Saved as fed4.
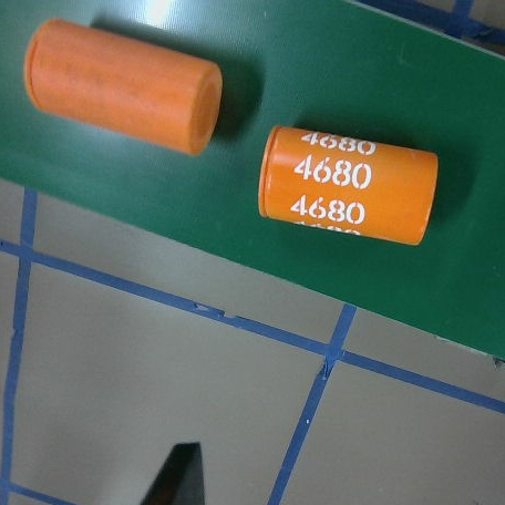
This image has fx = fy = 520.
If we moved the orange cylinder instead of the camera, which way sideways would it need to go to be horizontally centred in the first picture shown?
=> right
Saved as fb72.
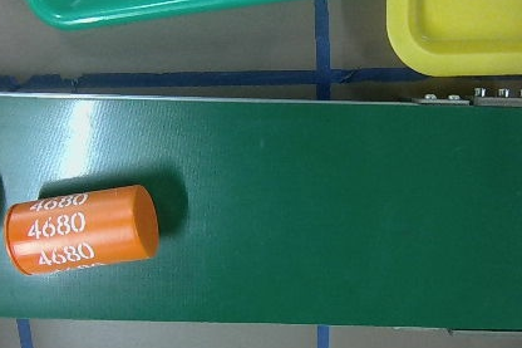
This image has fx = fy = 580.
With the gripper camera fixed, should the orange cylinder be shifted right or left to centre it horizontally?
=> right
